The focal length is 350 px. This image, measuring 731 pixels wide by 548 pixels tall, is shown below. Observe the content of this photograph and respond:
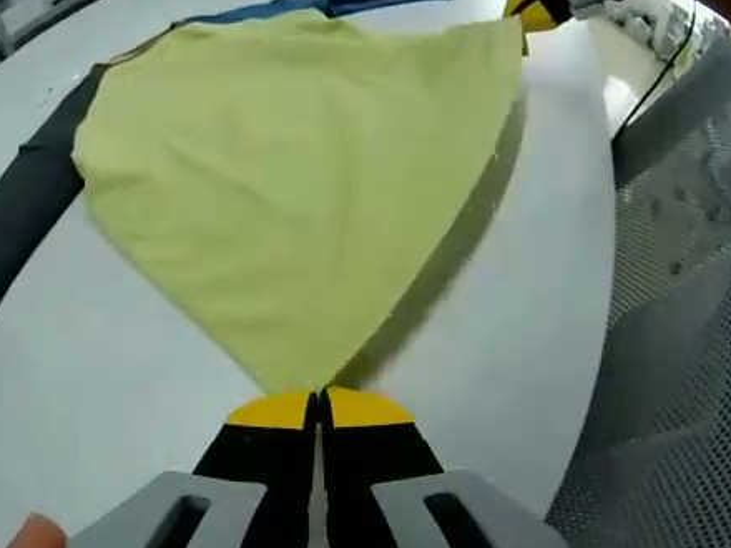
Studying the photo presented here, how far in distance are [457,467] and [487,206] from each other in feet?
0.45

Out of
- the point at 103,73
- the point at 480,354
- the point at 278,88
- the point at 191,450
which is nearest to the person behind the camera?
the point at 191,450

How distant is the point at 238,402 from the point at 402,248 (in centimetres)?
10.0

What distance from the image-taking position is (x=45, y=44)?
15.19 inches

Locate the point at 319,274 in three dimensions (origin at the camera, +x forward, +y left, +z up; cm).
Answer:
(15.6, 2.0, 0.0)

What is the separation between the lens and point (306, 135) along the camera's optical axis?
0.20 meters

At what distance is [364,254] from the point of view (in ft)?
0.53

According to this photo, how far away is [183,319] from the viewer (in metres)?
0.15

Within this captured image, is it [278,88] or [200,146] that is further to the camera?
[278,88]

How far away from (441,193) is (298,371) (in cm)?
11.3

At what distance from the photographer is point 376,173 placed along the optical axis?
18.4 cm

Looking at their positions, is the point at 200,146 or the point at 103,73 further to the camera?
the point at 103,73

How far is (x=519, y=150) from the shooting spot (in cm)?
21.9

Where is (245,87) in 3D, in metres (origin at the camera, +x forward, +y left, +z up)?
(0.232, 0.090, 0.143)

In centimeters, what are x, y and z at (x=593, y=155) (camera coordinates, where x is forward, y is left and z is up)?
(22.7, -18.6, 8.6)

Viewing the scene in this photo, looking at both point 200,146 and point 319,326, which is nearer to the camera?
point 319,326

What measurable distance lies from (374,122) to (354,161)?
0.04 meters

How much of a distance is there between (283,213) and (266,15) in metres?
0.33

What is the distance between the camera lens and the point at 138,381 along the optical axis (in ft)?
0.43

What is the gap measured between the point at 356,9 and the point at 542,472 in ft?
1.54

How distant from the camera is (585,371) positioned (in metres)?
0.14

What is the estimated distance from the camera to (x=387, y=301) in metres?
0.15

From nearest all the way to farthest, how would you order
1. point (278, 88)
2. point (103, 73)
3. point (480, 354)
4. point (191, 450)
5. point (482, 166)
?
point (191, 450) → point (480, 354) → point (482, 166) → point (278, 88) → point (103, 73)
